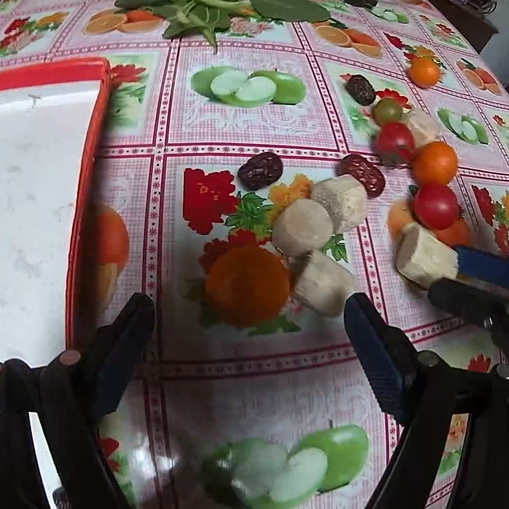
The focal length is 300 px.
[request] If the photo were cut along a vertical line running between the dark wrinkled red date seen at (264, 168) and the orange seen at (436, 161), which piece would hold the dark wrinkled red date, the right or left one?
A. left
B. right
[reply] A
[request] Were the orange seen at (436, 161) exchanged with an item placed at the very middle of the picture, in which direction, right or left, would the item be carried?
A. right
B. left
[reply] A
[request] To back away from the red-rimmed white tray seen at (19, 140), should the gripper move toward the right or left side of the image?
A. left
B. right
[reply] B
